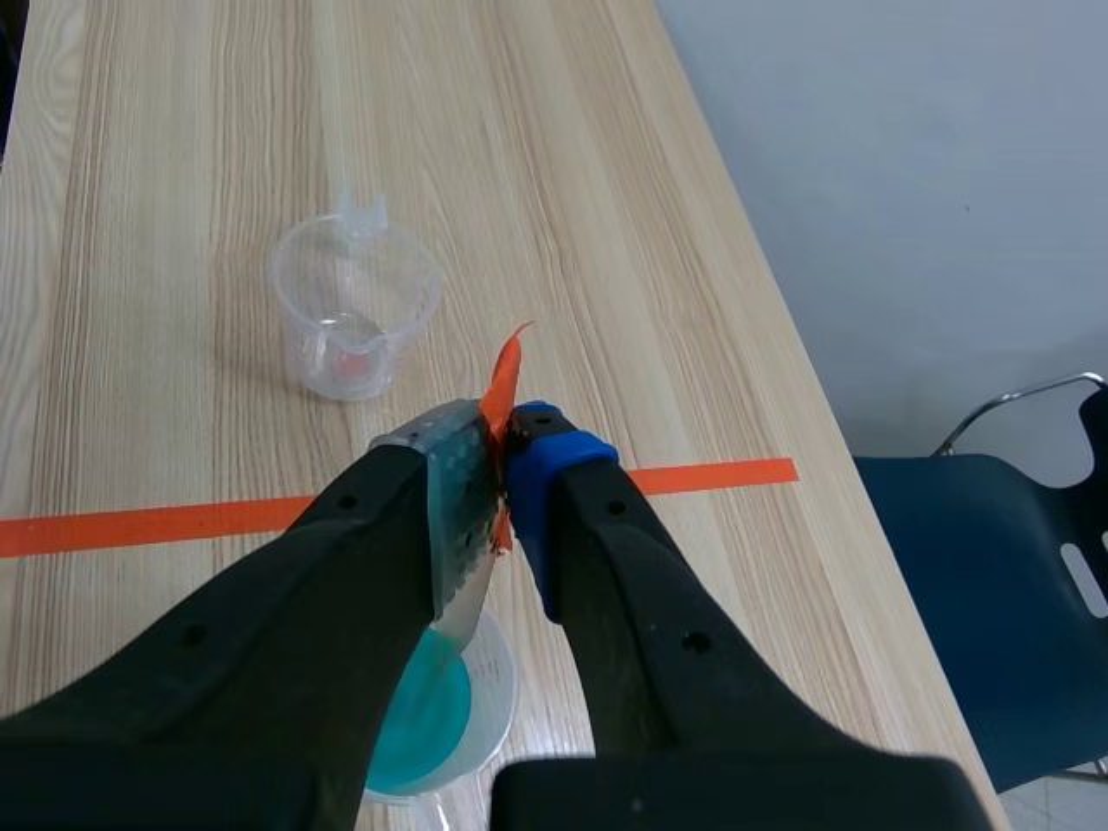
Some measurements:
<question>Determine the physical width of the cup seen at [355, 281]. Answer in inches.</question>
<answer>I'd say 3.6 inches.</answer>
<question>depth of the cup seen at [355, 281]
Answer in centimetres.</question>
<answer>It's 48.4 centimetres away.</answer>
